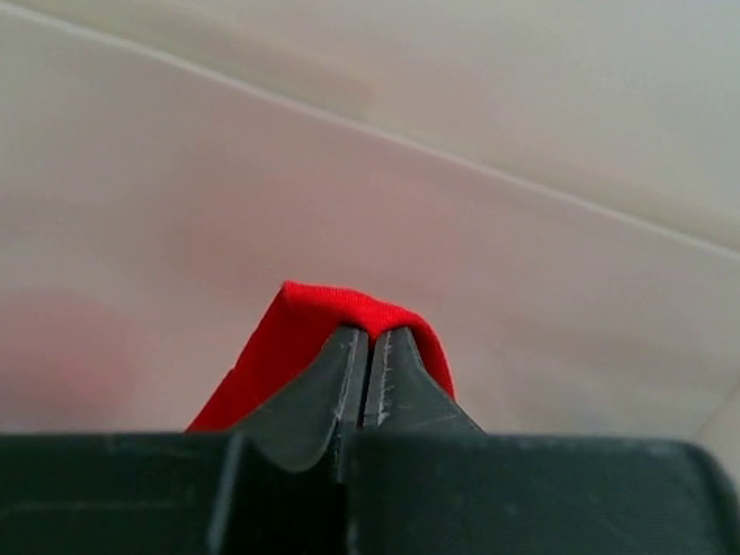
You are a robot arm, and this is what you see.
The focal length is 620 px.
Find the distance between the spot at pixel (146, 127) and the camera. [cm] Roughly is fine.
62 centimeters
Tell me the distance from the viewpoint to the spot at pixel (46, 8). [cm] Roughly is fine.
61 centimeters
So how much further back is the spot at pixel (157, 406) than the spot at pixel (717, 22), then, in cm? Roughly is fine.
15 centimeters
